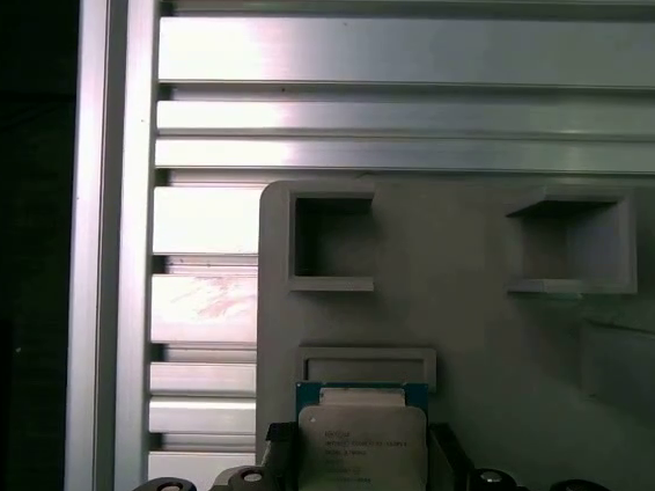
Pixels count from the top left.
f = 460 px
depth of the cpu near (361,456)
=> 146 mm
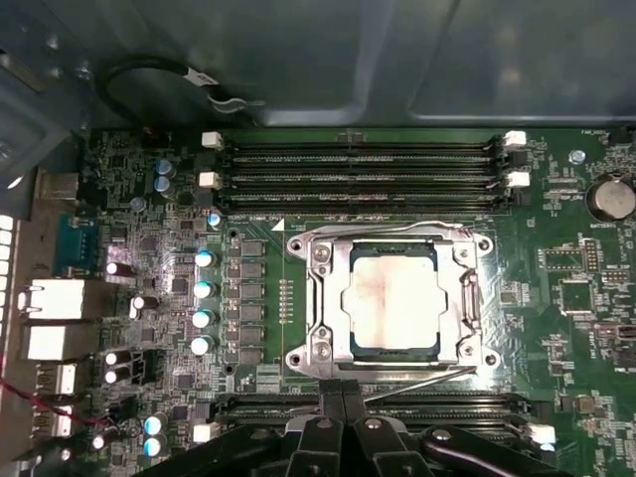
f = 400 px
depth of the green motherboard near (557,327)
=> 192 mm
